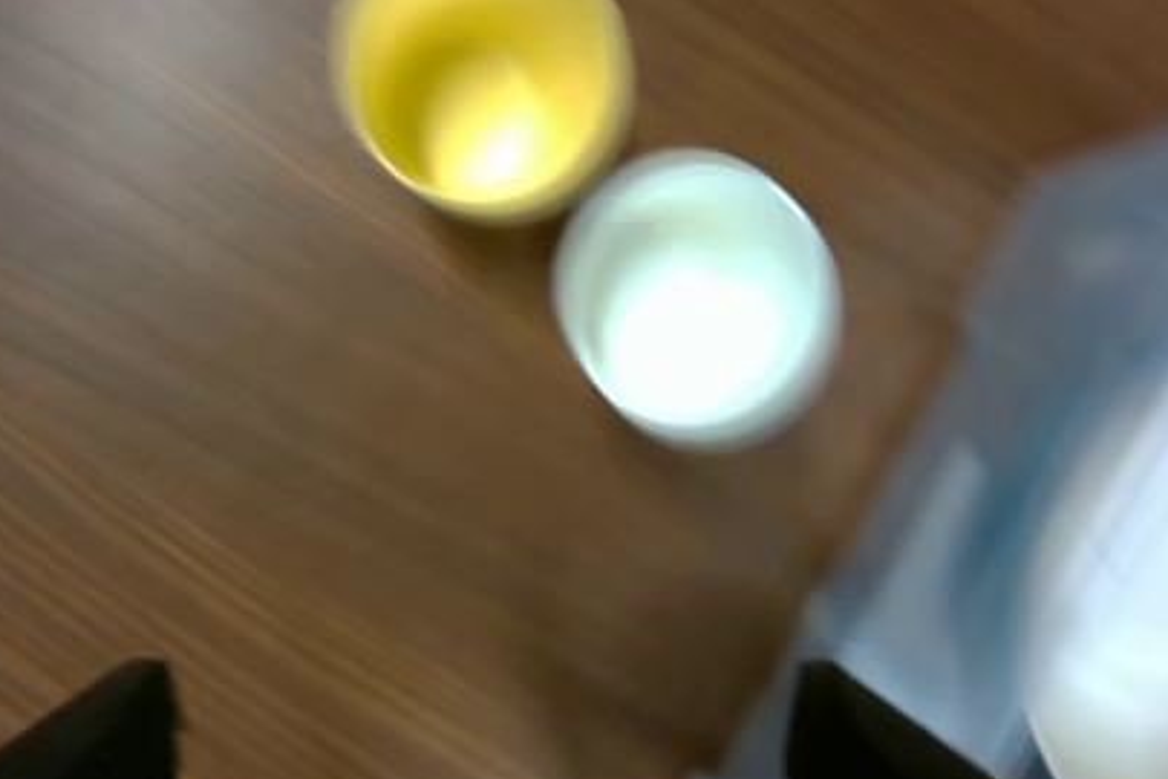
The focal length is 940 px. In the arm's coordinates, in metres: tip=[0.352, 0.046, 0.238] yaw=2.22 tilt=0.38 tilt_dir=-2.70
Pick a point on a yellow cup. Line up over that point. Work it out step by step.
Yellow cup: pixel (483, 64)
Spot straight below the gripper: (434, 405)
Gap right in the image ≈ 0.015 m
Gap up in the image ≈ 0.121 m
Image right, in the arm's axes = (cos(yaw), sin(yaw)) = (cos(2.22), sin(2.22)) = (-0.605, 0.797)
Image up, in the arm's axes = (-sin(yaw), cos(yaw)) = (-0.797, -0.605)
Move = gap right × image right + gap up × image up = 0.015 × (-0.605, 0.797) + 0.121 × (-0.797, -0.605) = (-0.106, -0.061) m
New position = tip + move = (0.352, 0.046) + (-0.106, -0.061) = (0.246, -0.015) m
Distance to move = √((-0.106)² + (-0.061)²) = 0.122 m
Lined up before moving (within 0.02 m)? 0.122 ≥ 0.02, so no
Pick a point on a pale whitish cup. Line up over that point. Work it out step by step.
Pale whitish cup: pixel (696, 281)
Spot straight below the gripper: (434, 405)
Gap right in the image ≈ 0.076 m
Gap up in the image ≈ 0.046 m
Image right, in the arm's axes = (cos(yaw), sin(yaw)) = (cos(2.22), sin(2.22)) = (-0.605, 0.797)
Image up, in the arm's axes = (-sin(yaw), cos(yaw)) = (-0.797, -0.605)
Move = gap right × image right + gap up × image up = 0.076 × (-0.605, 0.797) + 0.046 × (-0.797, -0.605) = (-0.083, 0.033) m
New position = tip + move = (0.352, 0.046) + (-0.083, 0.033) = (0.269, 0.079) m
Distance to move = √((-0.083)² + 0.033²) = 0.089 m
Lined up before moving (within 0.02 m)? 0.089 ≥ 0.02, so no
